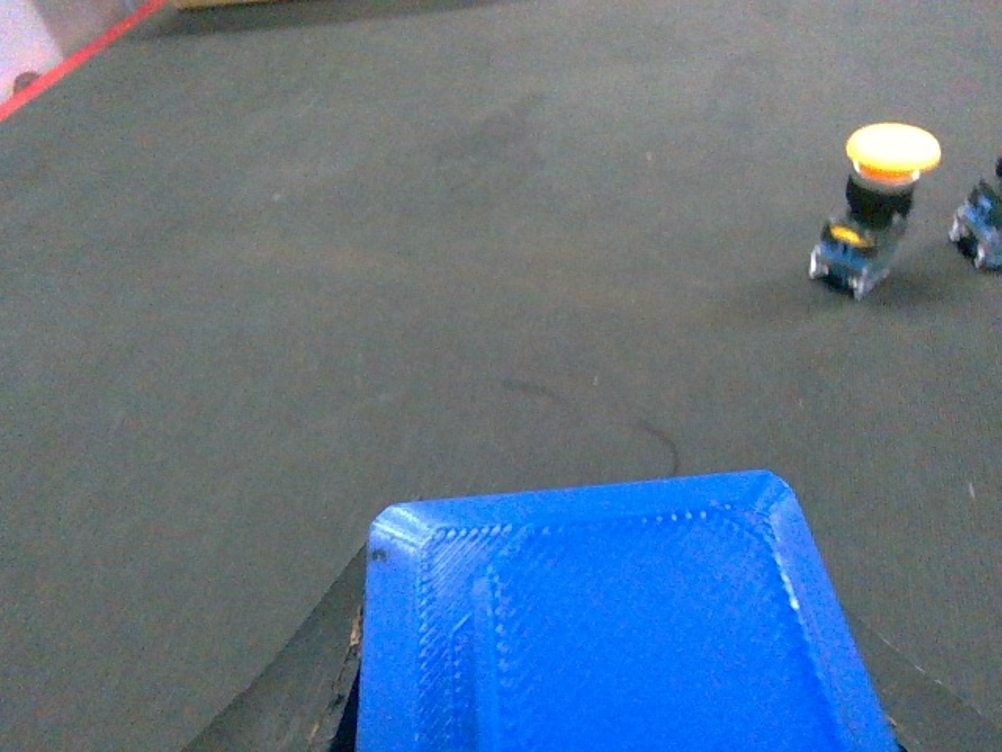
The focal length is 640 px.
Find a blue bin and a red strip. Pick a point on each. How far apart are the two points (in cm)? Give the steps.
Blue bin: at (659, 614), depth ≈ 6.3 cm
Red strip: at (122, 27), depth ≈ 90.1 cm
Difference across the image ≈ 79.0 cm
Depth difference = 90.1 − 6.3 = 83.8 cm
Straight-line distance = √(difference across the image² + depth difference²) = √(79.0² + 83.8²) = 115.2 cm
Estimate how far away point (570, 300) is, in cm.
36.9
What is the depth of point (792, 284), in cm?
35.5
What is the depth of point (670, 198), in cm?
43.7
